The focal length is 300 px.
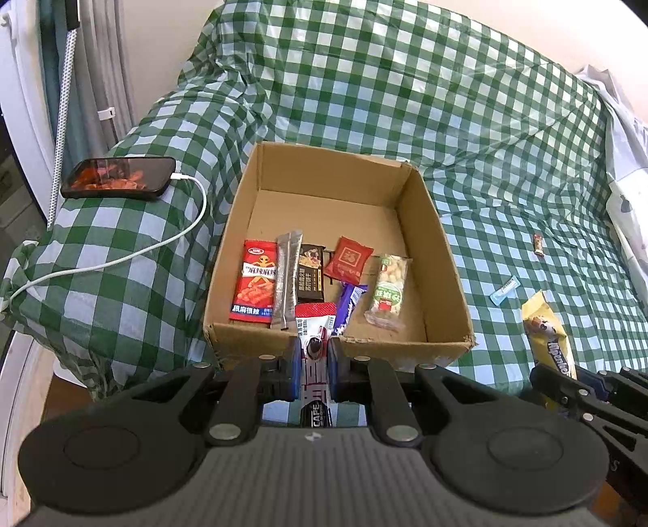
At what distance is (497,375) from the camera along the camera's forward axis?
1.251 ft

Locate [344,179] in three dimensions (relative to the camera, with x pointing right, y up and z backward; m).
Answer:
(0.051, 0.161, -0.513)

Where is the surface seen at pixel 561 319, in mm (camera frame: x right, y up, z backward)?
(507, -99, -461)

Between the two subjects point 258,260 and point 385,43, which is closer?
point 258,260

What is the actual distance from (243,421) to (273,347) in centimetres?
21.6

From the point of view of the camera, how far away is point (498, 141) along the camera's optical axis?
2.058 feet

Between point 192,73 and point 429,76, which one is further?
point 192,73

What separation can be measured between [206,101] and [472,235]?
608 millimetres

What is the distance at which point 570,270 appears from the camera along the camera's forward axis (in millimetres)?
557

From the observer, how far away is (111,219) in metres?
0.280

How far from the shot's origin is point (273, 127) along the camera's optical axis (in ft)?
2.082

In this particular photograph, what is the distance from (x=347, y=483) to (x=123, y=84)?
1095 millimetres

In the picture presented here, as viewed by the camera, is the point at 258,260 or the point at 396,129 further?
the point at 396,129

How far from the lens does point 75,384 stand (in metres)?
0.633

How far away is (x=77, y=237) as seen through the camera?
9.89 inches

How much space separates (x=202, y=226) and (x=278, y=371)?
0.369 metres

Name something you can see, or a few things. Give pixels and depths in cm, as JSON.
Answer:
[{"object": "cloth", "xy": [405, 101], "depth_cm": 61.4}, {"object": "cardboard box", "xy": [440, 264], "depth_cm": 37.6}, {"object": "peanut pack", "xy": [388, 290], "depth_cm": 39.8}, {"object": "phone", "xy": [120, 178], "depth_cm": 30.6}]

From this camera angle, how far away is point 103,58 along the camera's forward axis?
53.1 cm
